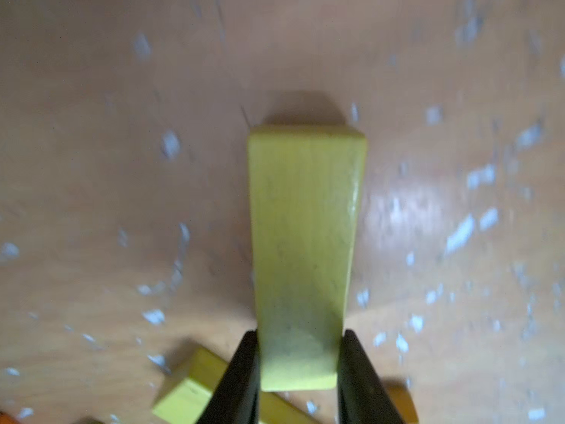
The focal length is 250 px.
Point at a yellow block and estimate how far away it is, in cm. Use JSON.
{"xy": [298, 344], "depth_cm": 8.5}
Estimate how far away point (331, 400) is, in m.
0.127
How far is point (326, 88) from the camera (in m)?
0.071
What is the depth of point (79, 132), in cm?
7.6
